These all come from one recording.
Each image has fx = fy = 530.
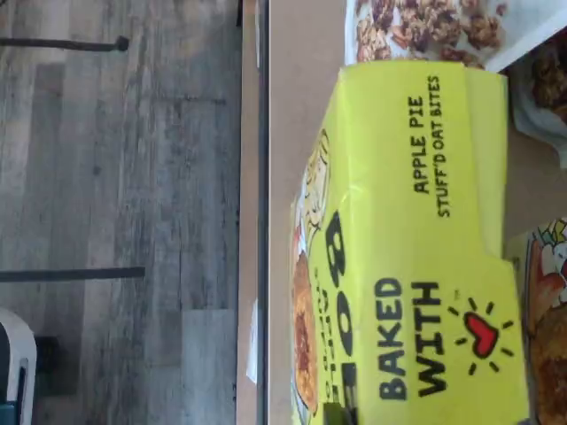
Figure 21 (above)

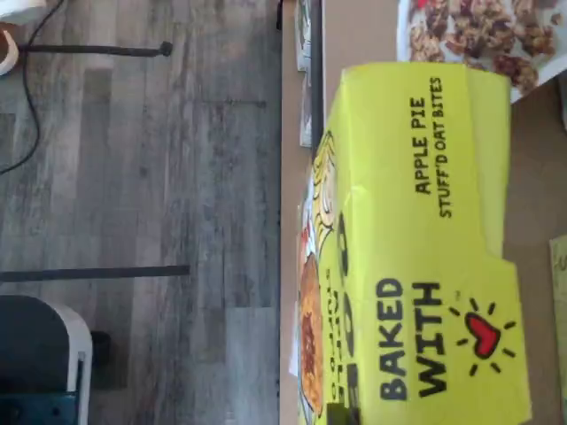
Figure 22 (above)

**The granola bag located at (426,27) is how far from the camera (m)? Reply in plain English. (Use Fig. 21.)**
Roughly 0.238 m.

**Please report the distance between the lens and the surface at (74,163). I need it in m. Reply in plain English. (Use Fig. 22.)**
Looks like 1.064 m.

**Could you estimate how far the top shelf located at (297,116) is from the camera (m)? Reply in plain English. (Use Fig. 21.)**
I'd say 0.312 m.

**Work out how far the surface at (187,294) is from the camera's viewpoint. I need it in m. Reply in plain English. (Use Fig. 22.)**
Around 1.015 m.

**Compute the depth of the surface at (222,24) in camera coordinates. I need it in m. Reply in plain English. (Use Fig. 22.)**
That's 1.161 m.

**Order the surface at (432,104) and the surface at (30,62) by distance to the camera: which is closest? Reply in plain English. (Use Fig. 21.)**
The surface at (432,104), by the look of it.

